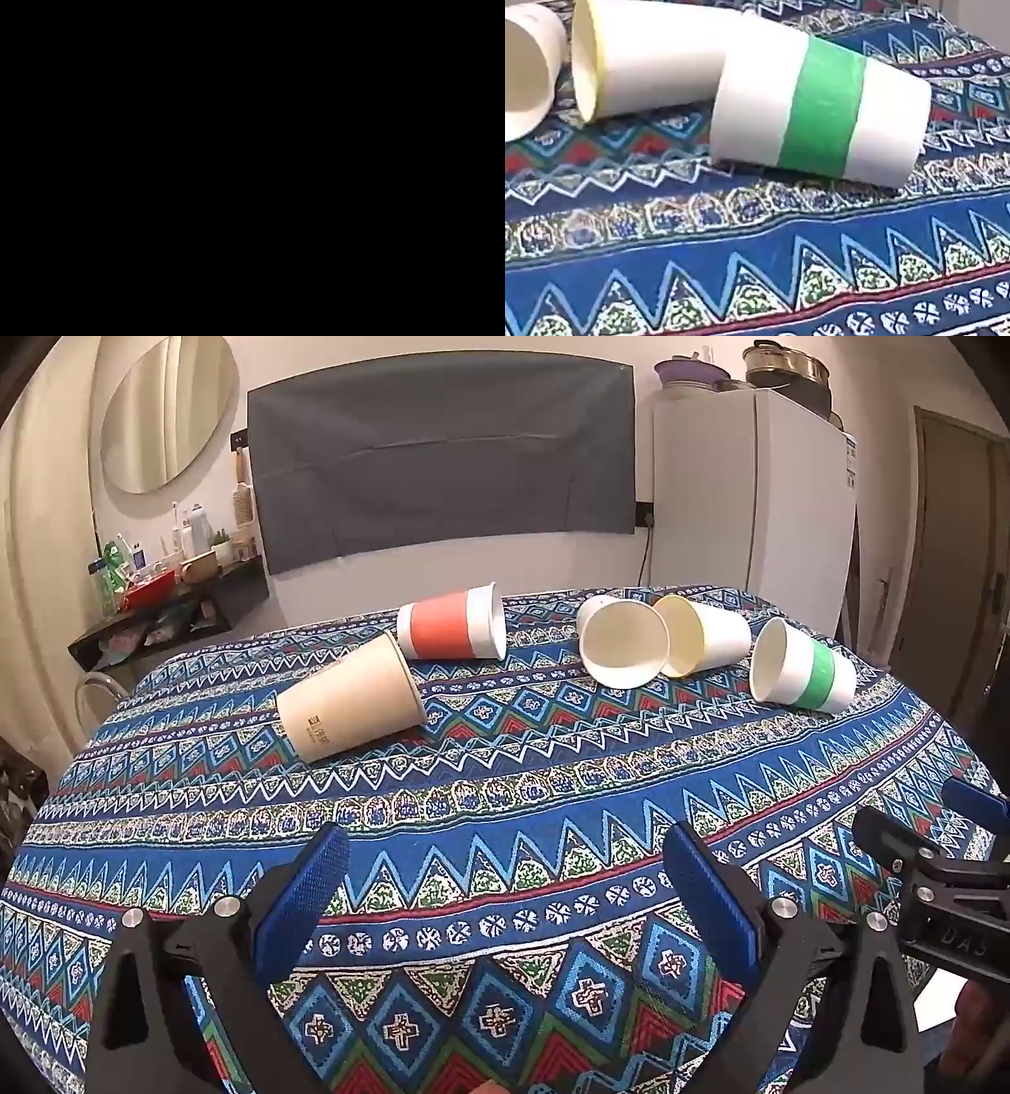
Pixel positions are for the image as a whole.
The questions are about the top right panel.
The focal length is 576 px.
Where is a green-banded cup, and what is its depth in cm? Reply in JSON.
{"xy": [819, 121], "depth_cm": 23.4}
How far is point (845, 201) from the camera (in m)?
0.256
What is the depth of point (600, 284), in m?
0.216
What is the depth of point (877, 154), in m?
0.236
